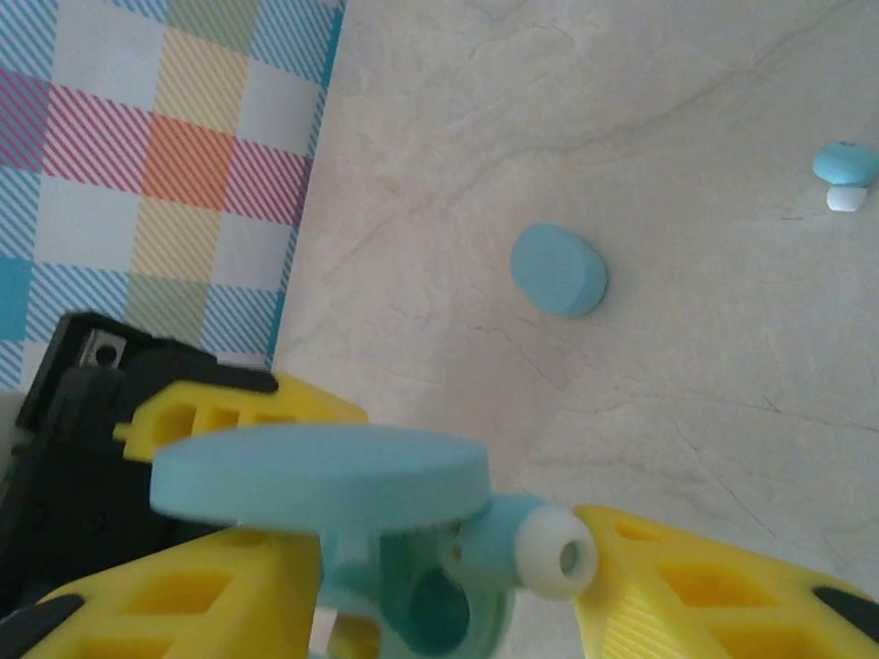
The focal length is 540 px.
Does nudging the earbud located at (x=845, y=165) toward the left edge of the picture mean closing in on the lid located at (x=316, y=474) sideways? yes
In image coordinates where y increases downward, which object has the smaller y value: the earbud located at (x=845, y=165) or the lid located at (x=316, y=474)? the earbud
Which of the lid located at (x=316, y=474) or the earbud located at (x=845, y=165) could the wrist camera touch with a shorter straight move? the lid
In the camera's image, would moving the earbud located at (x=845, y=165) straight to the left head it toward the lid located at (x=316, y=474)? yes
